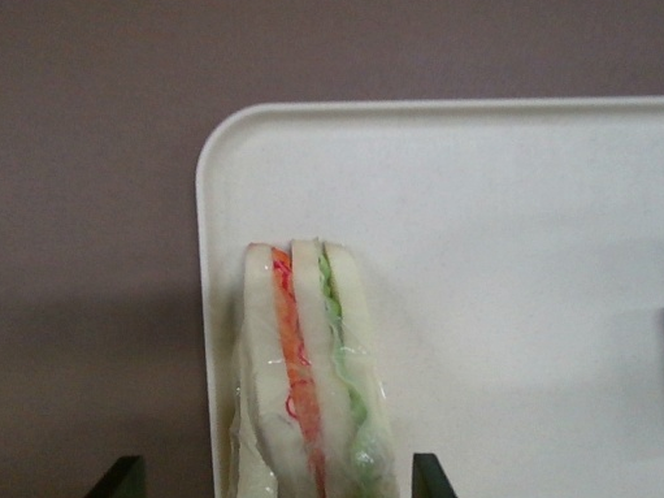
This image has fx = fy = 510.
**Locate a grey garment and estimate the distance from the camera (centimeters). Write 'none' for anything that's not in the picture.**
none

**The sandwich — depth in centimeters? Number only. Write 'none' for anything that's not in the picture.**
17.6

